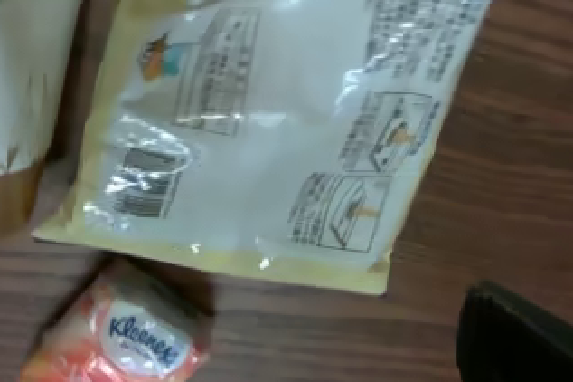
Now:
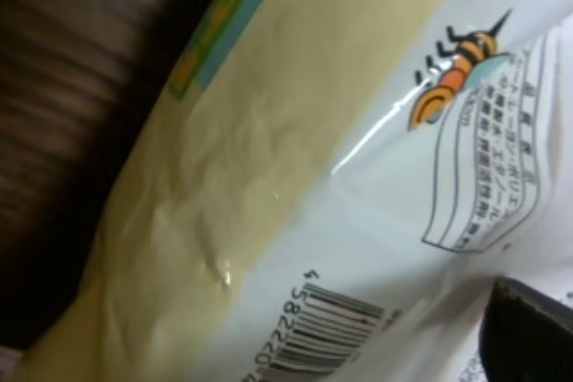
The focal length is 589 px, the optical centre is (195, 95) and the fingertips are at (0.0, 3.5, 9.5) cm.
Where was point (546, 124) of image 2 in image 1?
[258, 63]
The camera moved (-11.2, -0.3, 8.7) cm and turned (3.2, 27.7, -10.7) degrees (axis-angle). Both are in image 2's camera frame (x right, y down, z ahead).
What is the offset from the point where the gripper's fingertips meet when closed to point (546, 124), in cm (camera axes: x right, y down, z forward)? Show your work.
In image 1: (258, 63)
Lens distortion: small
With the camera's turn undone = (258, 63) rotated by (-3.2, -27.7, 10.7) degrees = (-34, 80)
Shift in x = -34 - 546 = -580 px
Pixels from centre = -34 - 195 = -229 px
Depth = (focal length * move right - pixels from centre * move ahead) / shift = (589 * (-11.2) - (-229) * 8.7) / (-580) = (-6596.8 - (-1992.3)) / (-580) = -4604.5 / (-580) = 7.9 cm
Right of the camera = (x - centre x) * depth / focal length = (546 - 195) * 7.9 / 589 = 4.7 cm
Down from the camera = (y - centre y) * depth / focal length = (124 - 95) * 7.9 / 589 = 0.4 cm
From the fingertips = (right, down, depth) - fingertips = (4.7, 0.4, 7.9) - (0.0, 3.5, 9.5) = (4.7, -3.1, -1.6) cm
Between the fingers? no
